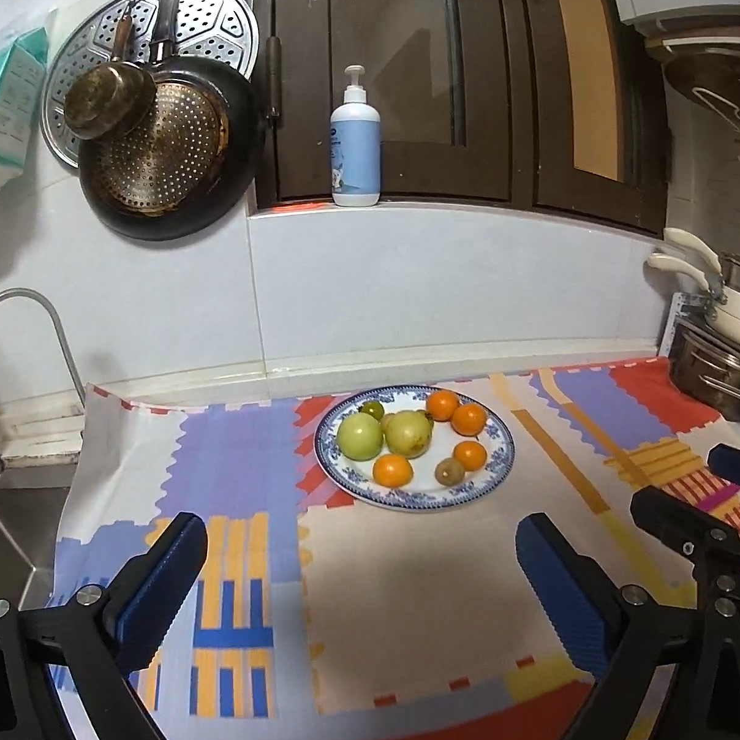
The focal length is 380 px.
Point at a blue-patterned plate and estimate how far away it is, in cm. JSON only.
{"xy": [421, 494], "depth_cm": 34.1}
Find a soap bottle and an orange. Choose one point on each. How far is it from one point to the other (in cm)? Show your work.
Soap bottle: pixel (353, 120), depth: about 33.7 cm
Orange: pixel (391, 472), depth: about 34.8 cm
Gap in the image plane: about 38.9 cm
Depth gap = 34.8 - 33.7 = 1.1 cm
Distance = sqrt(gap in the image plane^2 + depth gap^2) = sqrt(38.9^2 + 1.1^2) = 38.9 cm
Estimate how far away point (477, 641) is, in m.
0.222
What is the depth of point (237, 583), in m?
0.269
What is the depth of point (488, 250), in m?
0.445
